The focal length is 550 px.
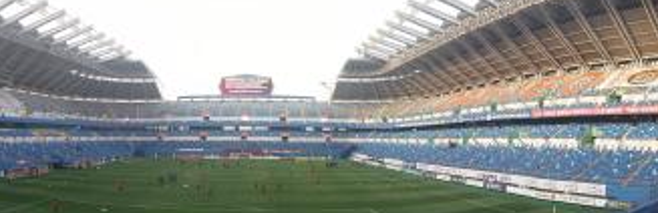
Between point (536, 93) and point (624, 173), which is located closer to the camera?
point (624, 173)

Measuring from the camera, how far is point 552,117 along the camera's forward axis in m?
55.6

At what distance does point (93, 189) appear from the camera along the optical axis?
3670 cm

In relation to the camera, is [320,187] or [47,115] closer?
[320,187]

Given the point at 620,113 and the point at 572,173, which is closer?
the point at 572,173

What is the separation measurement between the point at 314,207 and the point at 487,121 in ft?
127

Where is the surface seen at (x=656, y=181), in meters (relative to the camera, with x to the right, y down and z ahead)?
(18.12, 4.38, 34.38)

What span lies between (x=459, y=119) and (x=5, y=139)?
54.1 meters

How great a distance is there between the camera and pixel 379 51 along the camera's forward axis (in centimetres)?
7686

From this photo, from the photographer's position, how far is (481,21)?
54381mm

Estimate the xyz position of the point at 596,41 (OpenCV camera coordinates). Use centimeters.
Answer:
(2292, -558, 5334)

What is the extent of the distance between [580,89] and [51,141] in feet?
197

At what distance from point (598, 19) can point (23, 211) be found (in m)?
48.2

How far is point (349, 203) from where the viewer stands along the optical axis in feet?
110

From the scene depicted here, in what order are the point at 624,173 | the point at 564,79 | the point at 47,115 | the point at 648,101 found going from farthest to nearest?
the point at 47,115, the point at 564,79, the point at 648,101, the point at 624,173

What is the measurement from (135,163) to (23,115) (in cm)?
1593

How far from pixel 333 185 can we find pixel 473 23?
22481 millimetres

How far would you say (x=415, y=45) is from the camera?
6910 centimetres

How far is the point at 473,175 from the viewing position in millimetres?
46050

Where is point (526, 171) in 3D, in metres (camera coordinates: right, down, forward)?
(13.59, 4.74, 41.51)

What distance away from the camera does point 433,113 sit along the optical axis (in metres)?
76.2

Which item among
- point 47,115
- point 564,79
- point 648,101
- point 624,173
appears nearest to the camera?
point 624,173

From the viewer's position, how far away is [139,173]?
168ft
